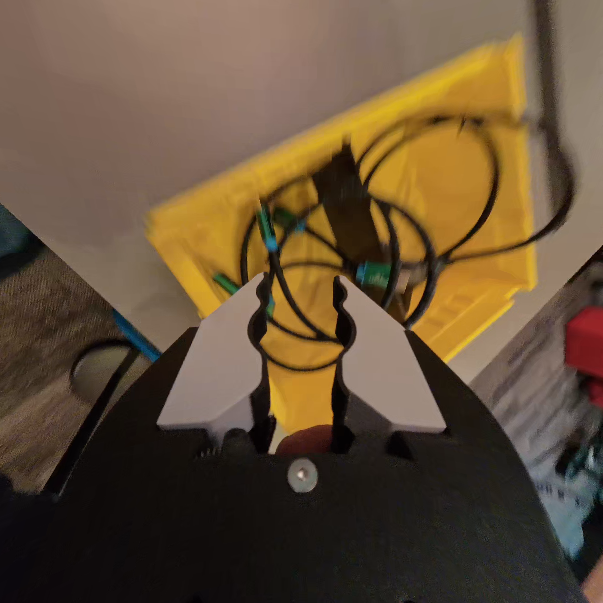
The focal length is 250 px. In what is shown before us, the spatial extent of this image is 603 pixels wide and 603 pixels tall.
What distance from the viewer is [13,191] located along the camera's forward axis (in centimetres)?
17.6

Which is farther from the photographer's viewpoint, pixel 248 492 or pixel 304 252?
pixel 304 252

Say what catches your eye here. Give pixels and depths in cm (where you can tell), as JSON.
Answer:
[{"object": "yellow bin", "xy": [457, 202], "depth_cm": 27.8}, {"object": "thicker dark cord", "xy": [554, 147]}, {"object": "pale worktop", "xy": [130, 114], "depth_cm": 19.1}]

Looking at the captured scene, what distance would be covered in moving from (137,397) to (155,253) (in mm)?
182

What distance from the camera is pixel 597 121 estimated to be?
1.340ft

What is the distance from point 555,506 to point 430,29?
6.965 ft

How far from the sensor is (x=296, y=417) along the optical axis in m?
0.253

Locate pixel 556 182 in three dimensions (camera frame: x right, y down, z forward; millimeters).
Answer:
(406, -190, 403)

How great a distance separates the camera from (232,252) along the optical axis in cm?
23.9

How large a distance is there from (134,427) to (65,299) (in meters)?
0.965

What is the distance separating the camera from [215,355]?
81mm

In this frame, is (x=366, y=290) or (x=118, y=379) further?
(x=118, y=379)

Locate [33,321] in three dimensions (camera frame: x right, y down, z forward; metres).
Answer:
(-0.783, 0.058, 0.740)

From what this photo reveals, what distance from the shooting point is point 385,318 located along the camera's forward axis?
0.324ft

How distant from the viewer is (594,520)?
1045mm

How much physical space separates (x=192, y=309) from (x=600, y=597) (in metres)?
1.485

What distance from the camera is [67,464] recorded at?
0.501m

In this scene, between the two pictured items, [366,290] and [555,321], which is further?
[555,321]
